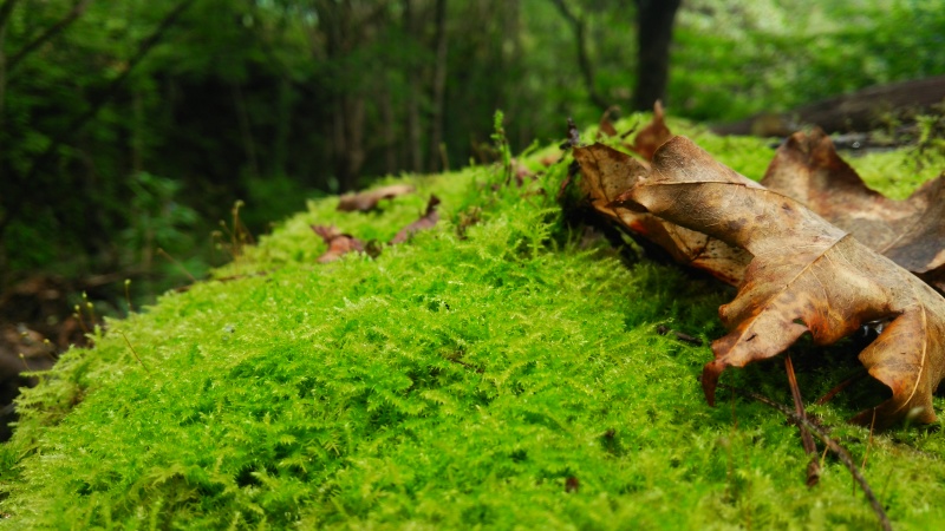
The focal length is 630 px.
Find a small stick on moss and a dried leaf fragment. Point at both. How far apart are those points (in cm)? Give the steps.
Small stick on moss: at (803, 431), depth: about 16.7 cm
Dried leaf fragment: at (659, 231), depth: about 22.4 cm
Gap across the image: about 6.0 cm
Depth gap = 22.4 - 16.7 = 5.7 cm
Distance = sqrt(gap across the image^2 + depth gap^2) = sqrt(6.0^2 + 5.7^2) = 8.3 cm
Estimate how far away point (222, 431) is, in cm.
17.7
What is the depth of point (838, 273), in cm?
18.9
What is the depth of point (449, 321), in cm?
20.3
